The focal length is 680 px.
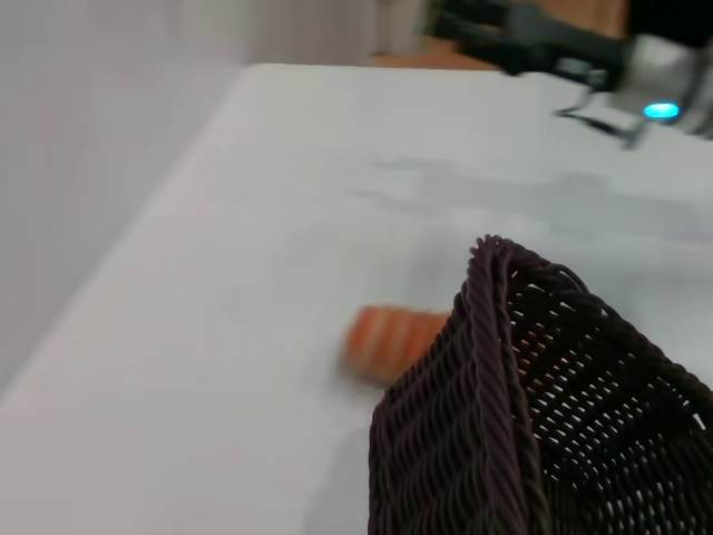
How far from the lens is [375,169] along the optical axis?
0.823 meters

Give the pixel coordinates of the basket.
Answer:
(501, 390)

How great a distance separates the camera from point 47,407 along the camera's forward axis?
573mm

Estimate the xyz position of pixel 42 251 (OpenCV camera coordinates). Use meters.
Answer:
(-0.274, -0.017, 0.614)

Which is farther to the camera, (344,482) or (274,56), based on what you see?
(274,56)

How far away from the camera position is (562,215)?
0.742 meters

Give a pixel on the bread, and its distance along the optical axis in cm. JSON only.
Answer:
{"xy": [384, 338], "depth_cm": 55.6}

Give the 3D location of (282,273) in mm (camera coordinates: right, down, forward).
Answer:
(-68, 3, 689)

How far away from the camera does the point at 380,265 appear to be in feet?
2.270

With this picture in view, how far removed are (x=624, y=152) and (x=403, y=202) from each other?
28.4cm

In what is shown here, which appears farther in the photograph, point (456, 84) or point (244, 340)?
point (456, 84)

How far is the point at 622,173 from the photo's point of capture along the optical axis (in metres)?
0.796

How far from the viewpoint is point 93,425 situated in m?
0.558

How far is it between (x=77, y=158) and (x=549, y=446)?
49.7cm

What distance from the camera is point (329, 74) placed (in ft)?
3.342

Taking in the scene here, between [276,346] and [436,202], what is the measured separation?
269mm

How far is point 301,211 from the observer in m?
0.767

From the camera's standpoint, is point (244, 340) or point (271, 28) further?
point (271, 28)

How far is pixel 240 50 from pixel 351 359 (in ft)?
2.112
